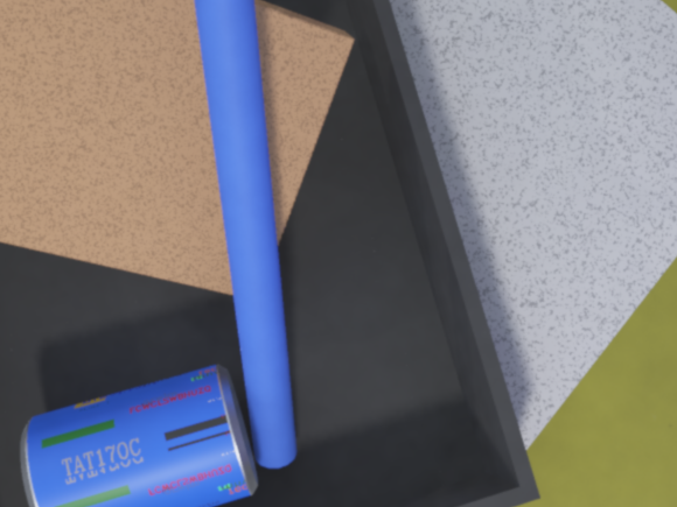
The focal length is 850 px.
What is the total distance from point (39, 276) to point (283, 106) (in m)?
0.19

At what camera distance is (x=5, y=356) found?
0.51 meters

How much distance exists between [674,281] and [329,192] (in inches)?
9.11

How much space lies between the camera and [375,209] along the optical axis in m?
0.54

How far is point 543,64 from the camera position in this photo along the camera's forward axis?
0.56 m

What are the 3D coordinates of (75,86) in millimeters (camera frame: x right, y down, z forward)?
(-127, -81, 417)

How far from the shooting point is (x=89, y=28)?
40.8cm

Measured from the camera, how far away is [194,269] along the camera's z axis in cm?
47.1

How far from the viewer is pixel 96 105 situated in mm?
423

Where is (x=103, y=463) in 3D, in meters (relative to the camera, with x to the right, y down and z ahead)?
(-0.118, 0.106, 0.430)

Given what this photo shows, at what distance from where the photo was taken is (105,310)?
1.688 feet

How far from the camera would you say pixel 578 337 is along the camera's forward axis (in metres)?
0.54

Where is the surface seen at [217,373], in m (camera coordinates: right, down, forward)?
(-0.065, 0.065, 0.458)

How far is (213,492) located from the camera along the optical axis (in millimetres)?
443

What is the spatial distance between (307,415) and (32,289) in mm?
181
